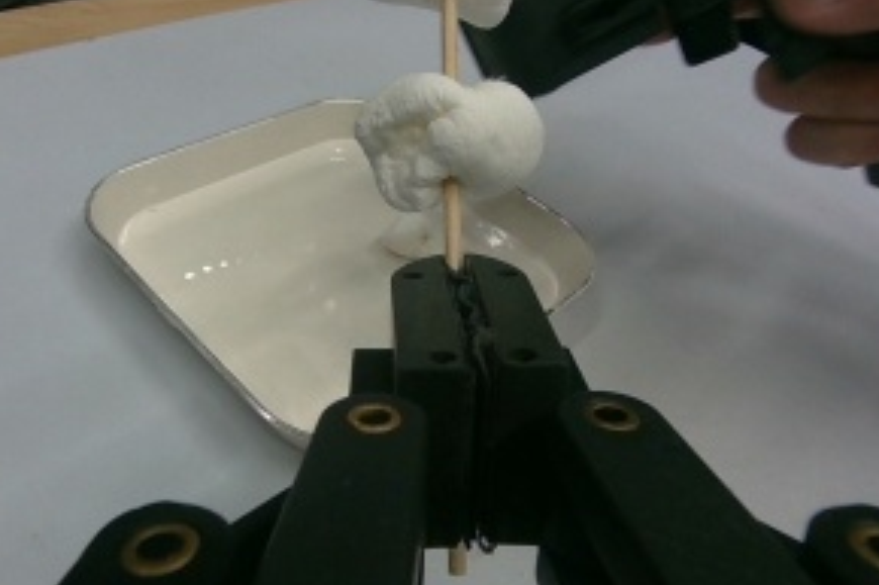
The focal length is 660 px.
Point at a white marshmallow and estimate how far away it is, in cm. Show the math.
Pixel: (441, 131)
Edges: (368, 152), (537, 119)
Span in the image = √((537 - 368)² + (152 - 119)²) = 172 px
True span ≈ 2.5 cm
Distance = focal length × true span / span in the image = 660 × 2.5 / 172 = 9.6 cm
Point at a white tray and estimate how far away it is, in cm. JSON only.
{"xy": [240, 222], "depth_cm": 26.4}
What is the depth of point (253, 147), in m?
0.287
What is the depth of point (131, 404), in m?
0.200
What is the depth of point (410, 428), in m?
0.068
